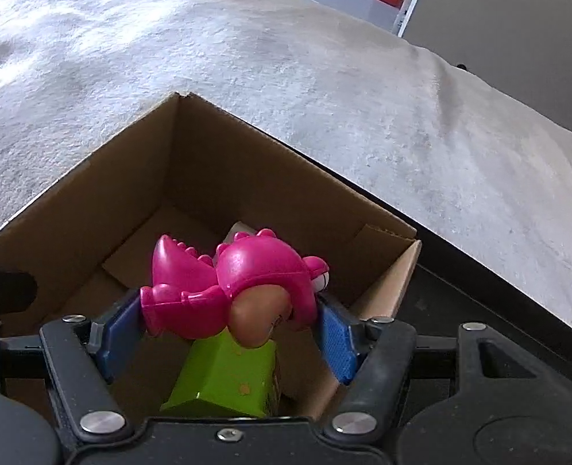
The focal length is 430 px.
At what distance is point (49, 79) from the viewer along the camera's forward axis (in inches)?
13.57

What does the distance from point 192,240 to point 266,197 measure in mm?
64

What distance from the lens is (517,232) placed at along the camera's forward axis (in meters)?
0.397

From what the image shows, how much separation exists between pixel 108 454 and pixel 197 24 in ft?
1.731

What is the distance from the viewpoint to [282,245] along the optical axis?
0.131 m

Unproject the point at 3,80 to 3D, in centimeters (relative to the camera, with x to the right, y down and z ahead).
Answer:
(-27.0, -14.4, 32.8)

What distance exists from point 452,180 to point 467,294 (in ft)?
0.480

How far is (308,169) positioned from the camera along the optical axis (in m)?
0.215

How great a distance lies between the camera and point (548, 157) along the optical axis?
50.0cm

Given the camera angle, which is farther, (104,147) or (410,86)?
(410,86)

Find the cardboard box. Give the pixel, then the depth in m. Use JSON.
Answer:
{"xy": [80, 220], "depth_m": 0.196}

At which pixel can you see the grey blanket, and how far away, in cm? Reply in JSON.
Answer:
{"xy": [103, 35], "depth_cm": 41.9}

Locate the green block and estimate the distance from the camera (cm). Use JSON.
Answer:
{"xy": [228, 384], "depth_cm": 18.1}

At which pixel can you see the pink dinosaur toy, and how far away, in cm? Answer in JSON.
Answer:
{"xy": [228, 286], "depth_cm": 12.3}

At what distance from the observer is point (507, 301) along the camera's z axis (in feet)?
0.998

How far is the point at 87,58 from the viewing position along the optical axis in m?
0.382

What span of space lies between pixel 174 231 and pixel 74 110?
0.531 feet

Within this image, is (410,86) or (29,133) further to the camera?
(410,86)

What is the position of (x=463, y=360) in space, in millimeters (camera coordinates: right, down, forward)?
(36, 26, 79)

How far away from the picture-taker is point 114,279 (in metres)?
0.243

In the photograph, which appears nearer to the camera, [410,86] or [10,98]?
[10,98]
